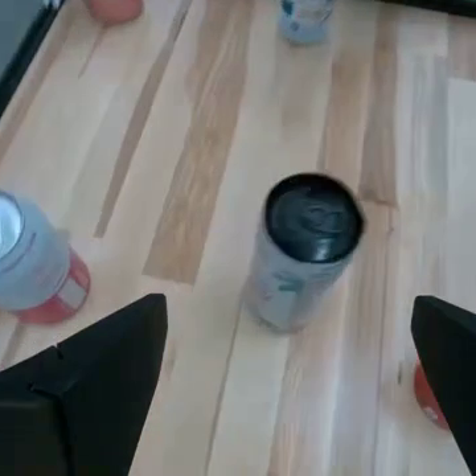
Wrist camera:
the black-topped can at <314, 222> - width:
4.9 cm
